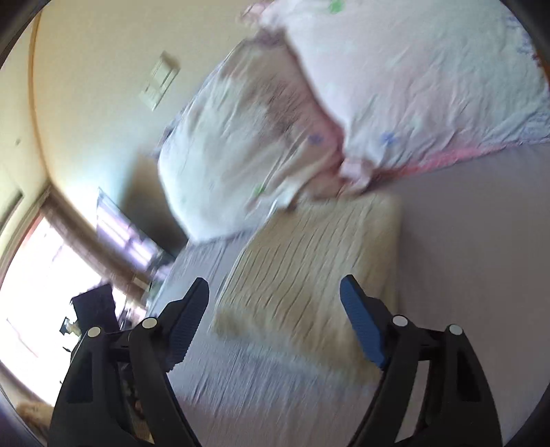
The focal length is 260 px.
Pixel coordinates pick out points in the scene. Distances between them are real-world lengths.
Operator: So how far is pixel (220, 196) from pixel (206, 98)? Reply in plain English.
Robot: Straight line: 20.6 cm.
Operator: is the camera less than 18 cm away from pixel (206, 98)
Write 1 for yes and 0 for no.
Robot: 0
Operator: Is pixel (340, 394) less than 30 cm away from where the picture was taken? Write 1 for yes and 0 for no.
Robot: 1
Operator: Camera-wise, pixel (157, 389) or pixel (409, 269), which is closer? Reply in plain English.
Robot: Should be pixel (157, 389).
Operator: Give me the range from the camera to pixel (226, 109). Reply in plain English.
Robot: Estimated at 38.1 cm.
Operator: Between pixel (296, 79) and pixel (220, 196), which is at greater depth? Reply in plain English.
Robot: Probably pixel (220, 196).
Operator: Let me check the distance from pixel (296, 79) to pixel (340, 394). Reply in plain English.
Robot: Just about 38.3 cm.
